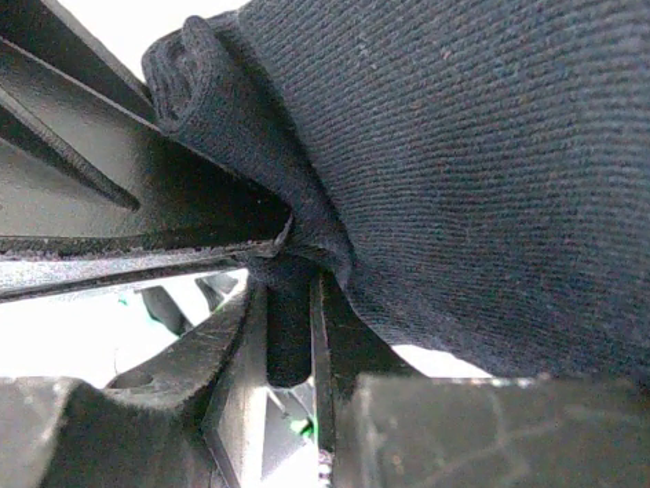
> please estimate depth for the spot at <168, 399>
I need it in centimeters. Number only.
6.2
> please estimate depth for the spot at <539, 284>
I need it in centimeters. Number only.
8.5
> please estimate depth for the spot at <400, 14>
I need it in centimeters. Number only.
7.3
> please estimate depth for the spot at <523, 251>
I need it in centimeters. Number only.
8.3
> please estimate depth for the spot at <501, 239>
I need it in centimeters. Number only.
8.5
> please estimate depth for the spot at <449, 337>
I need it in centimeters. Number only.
12.1
